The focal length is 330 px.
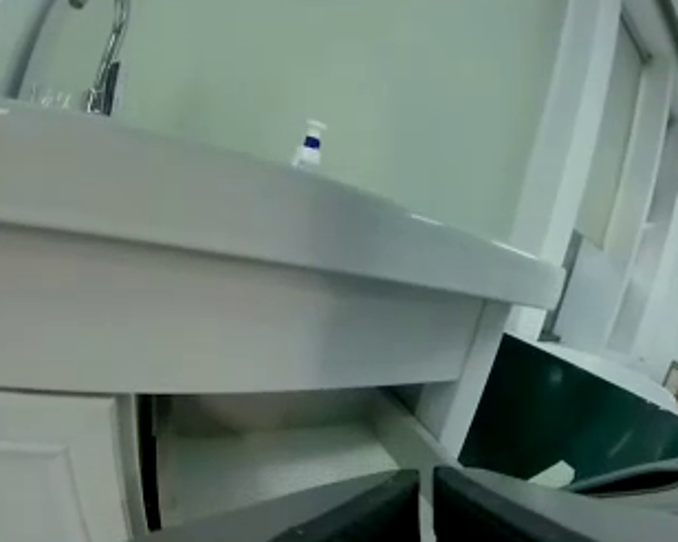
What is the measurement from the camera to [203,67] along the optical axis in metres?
0.695

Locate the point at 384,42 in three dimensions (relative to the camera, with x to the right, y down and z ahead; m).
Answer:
(0.094, -0.635, 0.847)

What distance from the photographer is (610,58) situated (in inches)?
42.45

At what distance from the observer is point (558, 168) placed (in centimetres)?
110.8

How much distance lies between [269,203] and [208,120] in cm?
68.6

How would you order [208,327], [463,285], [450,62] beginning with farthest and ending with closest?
1. [450,62]
2. [463,285]
3. [208,327]

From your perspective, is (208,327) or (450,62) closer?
(208,327)

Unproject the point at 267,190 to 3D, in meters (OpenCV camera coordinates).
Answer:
(-0.035, -0.039, 0.164)

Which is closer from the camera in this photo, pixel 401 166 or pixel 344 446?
pixel 344 446

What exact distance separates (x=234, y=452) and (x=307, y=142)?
1.610 ft

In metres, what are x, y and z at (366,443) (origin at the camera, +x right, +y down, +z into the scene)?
(0.025, 0.203, 0.359)

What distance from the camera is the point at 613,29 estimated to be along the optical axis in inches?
41.22

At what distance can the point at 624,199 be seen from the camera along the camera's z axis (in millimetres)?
1586

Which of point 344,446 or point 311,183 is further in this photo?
point 344,446

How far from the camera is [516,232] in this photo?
122.9 centimetres

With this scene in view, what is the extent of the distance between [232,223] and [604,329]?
88.02 inches

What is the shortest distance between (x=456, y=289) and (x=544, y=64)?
1.464 meters

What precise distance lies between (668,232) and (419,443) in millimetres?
2975

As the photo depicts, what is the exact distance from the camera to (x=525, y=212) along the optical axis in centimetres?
120.8

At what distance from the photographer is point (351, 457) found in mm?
333

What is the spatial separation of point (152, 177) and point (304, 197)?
0.231 feet

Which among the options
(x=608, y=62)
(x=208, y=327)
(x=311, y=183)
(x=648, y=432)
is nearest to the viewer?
(x=311, y=183)

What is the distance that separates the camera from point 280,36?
0.742 metres
